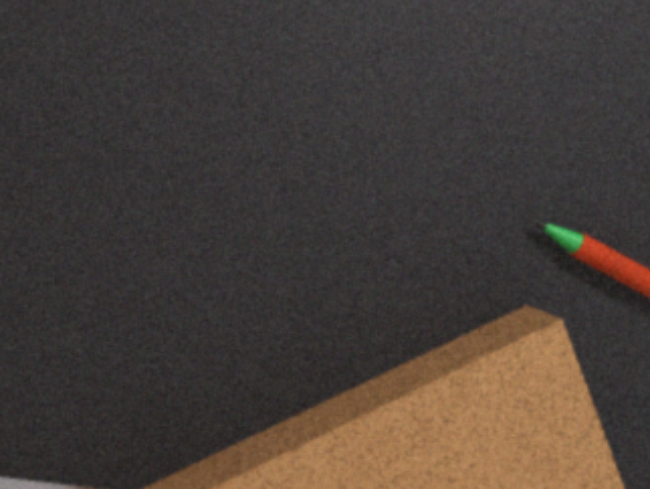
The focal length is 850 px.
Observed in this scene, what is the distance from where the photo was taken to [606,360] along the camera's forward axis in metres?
0.279

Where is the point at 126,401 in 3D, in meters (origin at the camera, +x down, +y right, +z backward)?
(0.046, -0.058, -0.251)

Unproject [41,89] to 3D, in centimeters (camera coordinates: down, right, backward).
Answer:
(-4.3, -7.8, -23.9)

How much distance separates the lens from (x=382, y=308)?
0.263m

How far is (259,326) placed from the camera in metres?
0.256

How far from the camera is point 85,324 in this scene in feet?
0.810

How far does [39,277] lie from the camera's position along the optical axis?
0.243 metres

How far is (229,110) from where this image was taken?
249 millimetres

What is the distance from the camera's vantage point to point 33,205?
24.1cm

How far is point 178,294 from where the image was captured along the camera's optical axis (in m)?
0.251

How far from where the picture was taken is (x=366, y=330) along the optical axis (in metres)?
0.263
